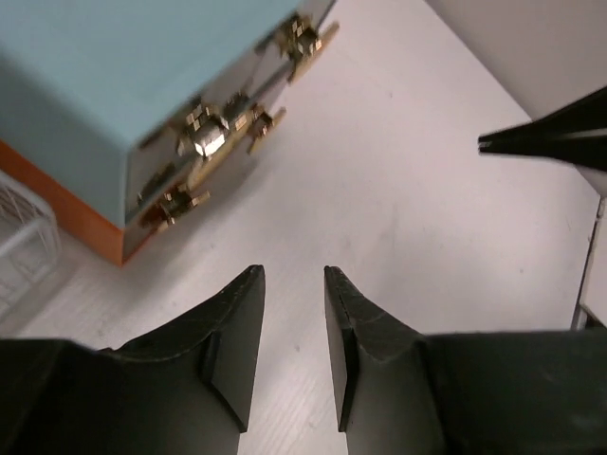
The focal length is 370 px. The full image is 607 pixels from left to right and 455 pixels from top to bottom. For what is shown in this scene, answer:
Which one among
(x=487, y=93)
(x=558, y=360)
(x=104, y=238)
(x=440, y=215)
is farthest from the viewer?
(x=487, y=93)

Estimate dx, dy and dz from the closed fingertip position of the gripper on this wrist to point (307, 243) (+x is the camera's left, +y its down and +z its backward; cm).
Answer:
(-0.7, -0.9, -13.4)

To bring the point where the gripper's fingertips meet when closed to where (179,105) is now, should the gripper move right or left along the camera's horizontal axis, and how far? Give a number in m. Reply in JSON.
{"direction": "left", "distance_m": 0.031}

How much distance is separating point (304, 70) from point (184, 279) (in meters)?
0.14

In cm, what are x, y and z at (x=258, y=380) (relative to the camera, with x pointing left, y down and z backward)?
(3.1, 9.5, -23.8)

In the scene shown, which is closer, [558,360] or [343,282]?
[558,360]

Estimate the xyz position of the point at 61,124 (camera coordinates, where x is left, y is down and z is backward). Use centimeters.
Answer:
(6.8, -3.0, -10.2)

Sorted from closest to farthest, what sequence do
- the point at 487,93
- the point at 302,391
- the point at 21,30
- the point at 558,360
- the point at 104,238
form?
the point at 558,360 → the point at 21,30 → the point at 104,238 → the point at 302,391 → the point at 487,93

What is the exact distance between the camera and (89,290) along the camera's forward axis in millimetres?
212

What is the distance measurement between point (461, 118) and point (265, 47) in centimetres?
33.9

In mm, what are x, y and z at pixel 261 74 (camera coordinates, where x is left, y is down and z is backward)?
(21, -75, -175)

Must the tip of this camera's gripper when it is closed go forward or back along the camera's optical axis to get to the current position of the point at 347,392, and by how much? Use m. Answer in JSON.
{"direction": "back", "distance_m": 0.068}

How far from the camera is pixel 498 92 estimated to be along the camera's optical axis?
472 mm

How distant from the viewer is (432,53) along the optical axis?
0.43m

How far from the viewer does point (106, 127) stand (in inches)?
3.80

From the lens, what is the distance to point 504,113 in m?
0.46

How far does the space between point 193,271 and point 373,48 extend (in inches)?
11.89

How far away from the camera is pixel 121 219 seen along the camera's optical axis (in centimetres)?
14.5

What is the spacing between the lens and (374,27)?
0.40 metres

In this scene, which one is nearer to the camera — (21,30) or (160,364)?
(160,364)

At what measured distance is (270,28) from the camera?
0.13 meters

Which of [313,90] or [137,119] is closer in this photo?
[137,119]

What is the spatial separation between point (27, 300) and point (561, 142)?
0.28 metres

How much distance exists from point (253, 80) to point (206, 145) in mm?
50

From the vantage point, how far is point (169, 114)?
106 millimetres

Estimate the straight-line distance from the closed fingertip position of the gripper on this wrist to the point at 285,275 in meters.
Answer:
0.12

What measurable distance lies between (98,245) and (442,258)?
27.8cm
